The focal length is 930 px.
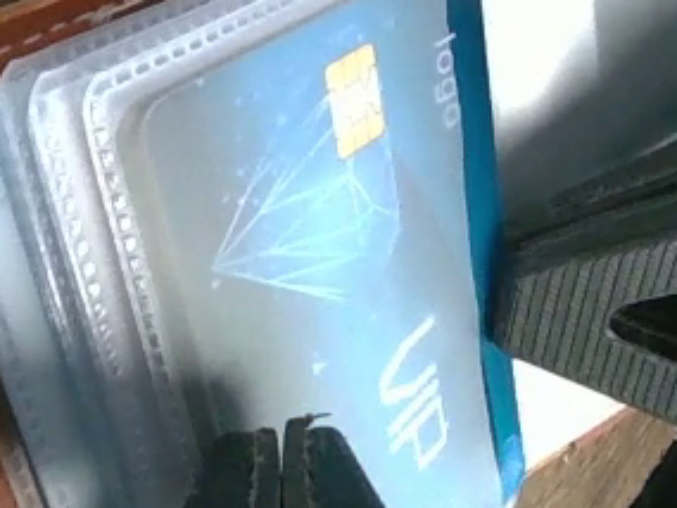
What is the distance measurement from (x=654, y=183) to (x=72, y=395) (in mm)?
87

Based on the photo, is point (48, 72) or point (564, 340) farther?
point (564, 340)

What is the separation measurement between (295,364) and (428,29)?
4.1 centimetres

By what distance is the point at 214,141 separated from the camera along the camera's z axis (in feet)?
0.285

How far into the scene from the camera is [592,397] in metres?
0.159

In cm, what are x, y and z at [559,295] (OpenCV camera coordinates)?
(2.9, 0.5, 12.7)

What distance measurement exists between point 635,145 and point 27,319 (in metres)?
0.099

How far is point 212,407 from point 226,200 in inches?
0.83

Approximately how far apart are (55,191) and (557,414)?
0.101m

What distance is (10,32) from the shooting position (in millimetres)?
76

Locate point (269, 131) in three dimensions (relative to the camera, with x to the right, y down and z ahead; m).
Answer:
(-0.007, -0.012, 0.092)

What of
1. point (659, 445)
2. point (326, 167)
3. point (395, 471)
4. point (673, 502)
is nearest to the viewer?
point (326, 167)

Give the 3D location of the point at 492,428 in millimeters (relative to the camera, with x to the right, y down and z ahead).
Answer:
(22, 25, 138)

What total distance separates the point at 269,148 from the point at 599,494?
0.524 ft

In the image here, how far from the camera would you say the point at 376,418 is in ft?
0.381

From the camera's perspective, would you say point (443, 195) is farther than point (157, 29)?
Yes

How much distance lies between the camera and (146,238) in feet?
0.275

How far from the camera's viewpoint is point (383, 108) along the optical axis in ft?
0.341

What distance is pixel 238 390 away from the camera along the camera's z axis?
9.7cm

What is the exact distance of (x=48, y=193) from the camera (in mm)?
76

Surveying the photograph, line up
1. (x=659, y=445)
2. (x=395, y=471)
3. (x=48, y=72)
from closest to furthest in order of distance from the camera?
(x=48, y=72) → (x=395, y=471) → (x=659, y=445)

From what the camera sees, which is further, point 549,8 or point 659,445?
point 659,445

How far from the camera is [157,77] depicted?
81 millimetres
